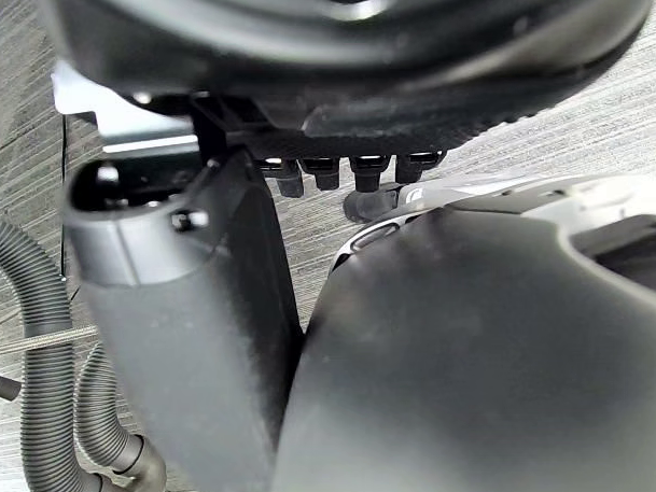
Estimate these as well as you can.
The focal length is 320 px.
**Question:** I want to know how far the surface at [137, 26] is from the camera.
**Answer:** 41 mm or so.

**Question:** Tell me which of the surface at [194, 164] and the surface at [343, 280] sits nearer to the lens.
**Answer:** The surface at [194, 164].

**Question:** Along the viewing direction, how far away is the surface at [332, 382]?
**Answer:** Estimated at 63 mm.

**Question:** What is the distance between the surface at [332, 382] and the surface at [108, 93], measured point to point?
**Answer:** Around 62 mm.

